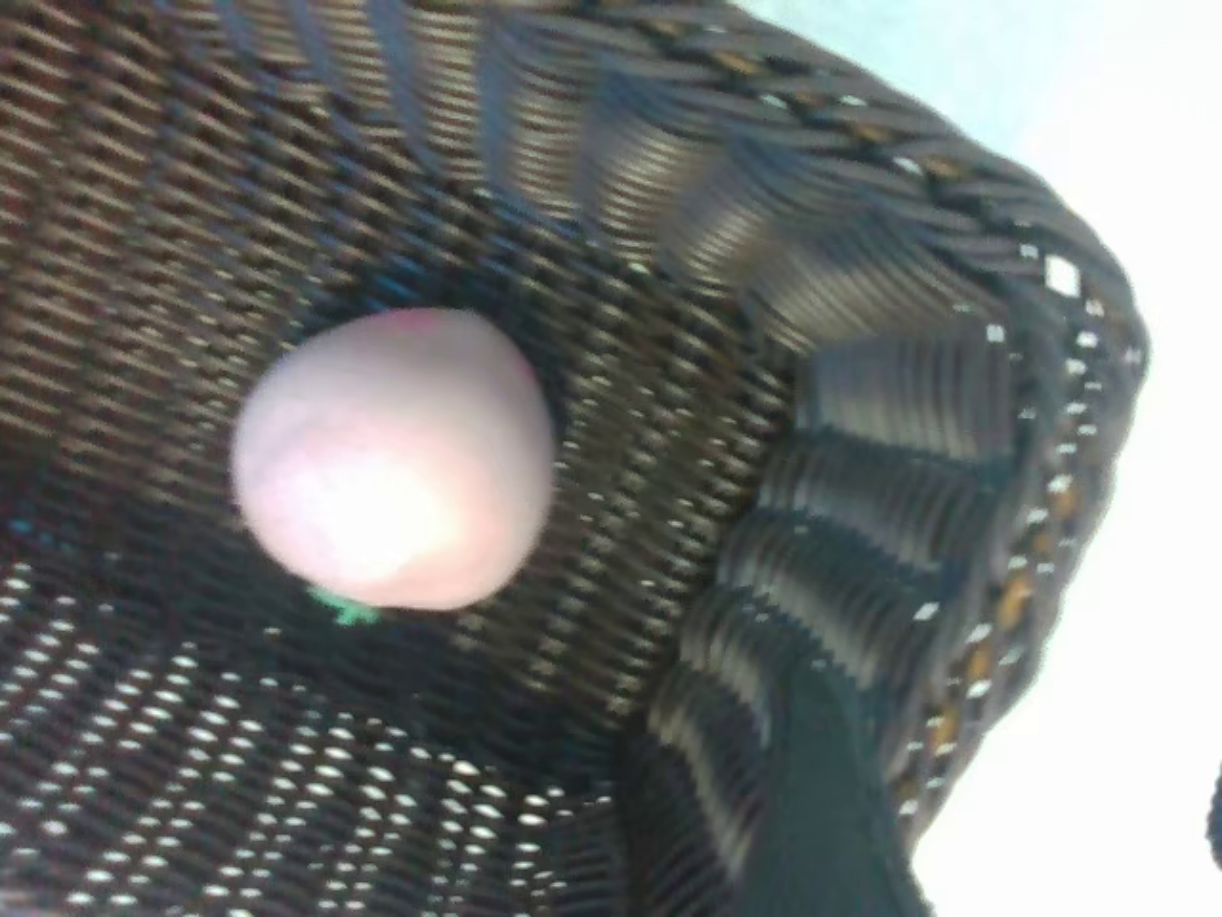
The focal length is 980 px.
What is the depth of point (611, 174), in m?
0.202
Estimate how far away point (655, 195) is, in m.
0.203
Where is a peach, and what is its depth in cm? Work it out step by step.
Position in the image: (392, 461)
Edges: (231, 459), (552, 459)
Apparent size = 552 − 231 = 321 px
True size ≈ 6.6 cm
Distance from the camera = focal length × true size ÷ apparent size = 980 × 6.6 ÷ 321 = 20.1 cm
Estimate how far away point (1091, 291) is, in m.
0.161
